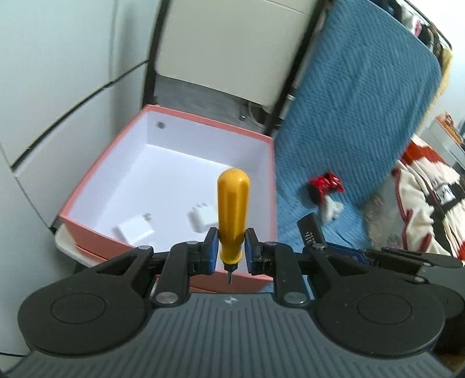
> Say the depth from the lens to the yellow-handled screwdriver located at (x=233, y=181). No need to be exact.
12 cm
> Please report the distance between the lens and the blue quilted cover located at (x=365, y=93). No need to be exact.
41 cm
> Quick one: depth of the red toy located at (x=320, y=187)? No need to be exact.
53 cm
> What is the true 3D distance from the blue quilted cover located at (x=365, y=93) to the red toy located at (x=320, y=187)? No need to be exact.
27 cm
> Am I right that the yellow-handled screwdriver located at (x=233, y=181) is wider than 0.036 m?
nope
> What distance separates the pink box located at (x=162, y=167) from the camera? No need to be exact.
51 cm
